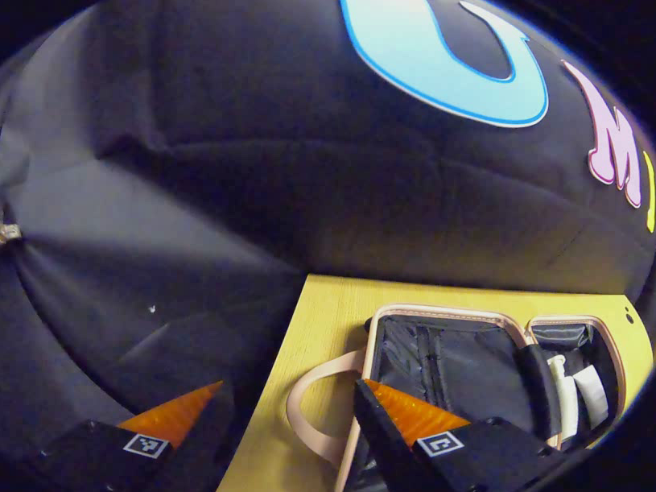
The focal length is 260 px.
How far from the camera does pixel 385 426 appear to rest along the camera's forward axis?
8.3 cm

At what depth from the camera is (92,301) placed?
26.1cm

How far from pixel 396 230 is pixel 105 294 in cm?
45.4

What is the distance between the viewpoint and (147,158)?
273 mm

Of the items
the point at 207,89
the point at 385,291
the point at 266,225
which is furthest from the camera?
the point at 385,291

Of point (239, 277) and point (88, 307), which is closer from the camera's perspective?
point (88, 307)

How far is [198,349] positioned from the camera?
1.180ft

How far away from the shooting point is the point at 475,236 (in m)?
0.363

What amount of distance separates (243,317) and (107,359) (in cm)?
26.8

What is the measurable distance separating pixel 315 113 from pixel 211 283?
0.340 meters

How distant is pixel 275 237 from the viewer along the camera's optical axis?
1.332ft

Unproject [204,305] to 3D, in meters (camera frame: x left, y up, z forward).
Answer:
(0.220, -0.118, 0.417)

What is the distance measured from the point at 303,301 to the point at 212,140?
31.2cm

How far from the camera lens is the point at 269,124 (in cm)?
26.4

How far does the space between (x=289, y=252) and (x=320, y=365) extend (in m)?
0.220

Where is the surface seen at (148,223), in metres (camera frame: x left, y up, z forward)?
(0.256, 0.044, 0.312)

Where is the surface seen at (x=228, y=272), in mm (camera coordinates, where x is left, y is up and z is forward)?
(167, -49, 415)

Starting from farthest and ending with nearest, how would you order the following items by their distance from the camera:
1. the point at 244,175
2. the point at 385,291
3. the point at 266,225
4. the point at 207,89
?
the point at 385,291 > the point at 266,225 > the point at 244,175 > the point at 207,89

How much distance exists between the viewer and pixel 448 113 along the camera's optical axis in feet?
0.759

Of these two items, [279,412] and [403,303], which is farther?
[403,303]

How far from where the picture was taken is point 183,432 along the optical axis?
2.53 inches

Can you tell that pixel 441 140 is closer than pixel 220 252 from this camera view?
Yes

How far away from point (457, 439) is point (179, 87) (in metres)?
0.402
